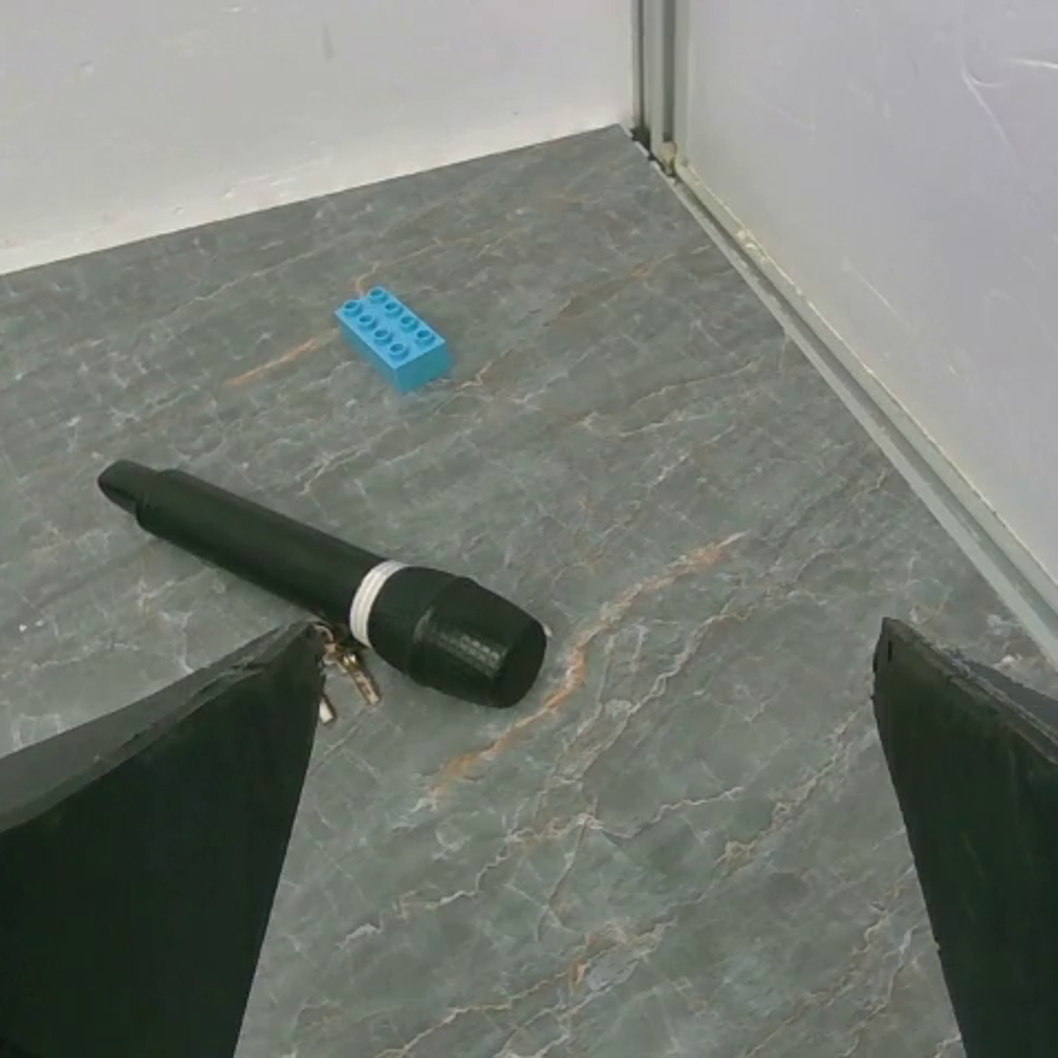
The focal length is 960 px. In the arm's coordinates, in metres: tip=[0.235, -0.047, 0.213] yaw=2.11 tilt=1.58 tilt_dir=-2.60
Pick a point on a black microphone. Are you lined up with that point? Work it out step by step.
Black microphone: at (333, 576)
Going straight down, the gripper lands at: (633, 994)
Error right in the picture ≈ -0.117 m
Error up in the picture ≈ 0.148 m
Picture right, in the arm's axes = (cos(yaw), sin(yaw)) = (cos(2.11), sin(2.11)) = (-0.513, 0.858)
Picture up, in the arm's axes = (-sin(yaw), cos(yaw)) = (-0.858, -0.513)
Move = error right × picture right + error up × picture up = -0.117 × (-0.513, 0.858) + 0.148 × (-0.858, -0.513) = (-0.067, -0.176) m
Goal = tip + move = (0.235, -0.047) + (-0.067, -0.176) = (0.168, -0.223) m
Distance to move = √((-0.067)² + (-0.176)²) = 0.188 m
Lined up (within 0.02 m)? 0.188 ≥ 0.02, so no
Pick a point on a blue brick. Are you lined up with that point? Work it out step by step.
Blue brick: at (393, 338)
Going straight down, the gripper lands at: (633, 994)
Error right in the picture ≈ -0.119 m
Error up in the picture ≈ 0.314 m
Picture right, in the arm's axes = (cos(yaw), sin(yaw)) = (cos(2.11), sin(2.11)) = (-0.513, 0.858)
Picture up, in the arm's axes = (-sin(yaw), cos(yaw)) = (-0.858, -0.513)
Move = error right × picture right + error up × picture up = -0.119 × (-0.513, 0.858) + 0.314 × (-0.858, -0.513) = (-0.208, -0.263) m
Goal = tip + move = (0.235, -0.047) + (-0.208, -0.263) = (0.027, -0.310) m
Distance to move = √((-0.208)² + (-0.263)²) = 0.335 m
Lined up (within 0.02 m)? 0.335 ≥ 0.02, so no
